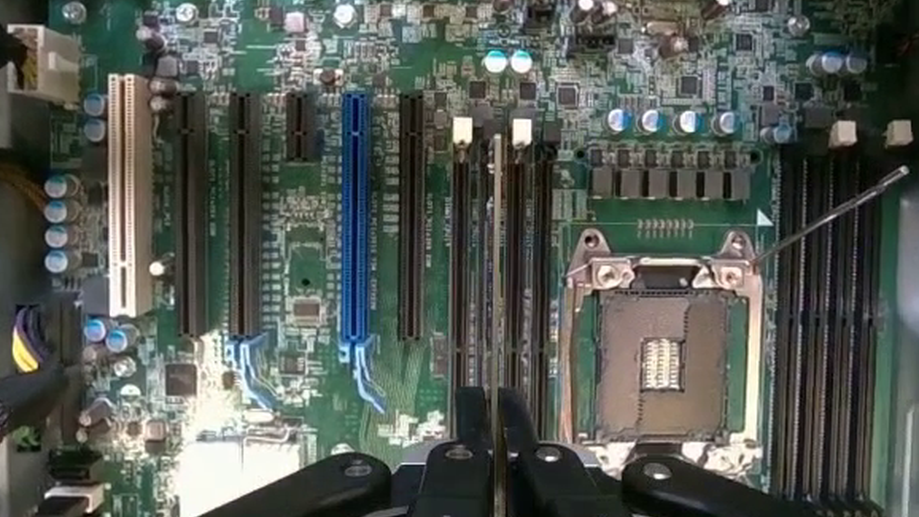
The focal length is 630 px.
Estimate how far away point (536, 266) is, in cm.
23.4
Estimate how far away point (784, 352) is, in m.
0.236
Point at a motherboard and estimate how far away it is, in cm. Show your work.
Location: (342, 204)
Opposite edges: (48, 252), (884, 216)
Apparent size = sqrt((884 - 48)**2 + (252 - 216)**2) = 837 px
Actual size ~ 30.9 cm
Distance = focal length * actual size / apparent size = 630 * 30.9 / 837 = 23.3 cm
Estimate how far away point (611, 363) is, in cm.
23.6
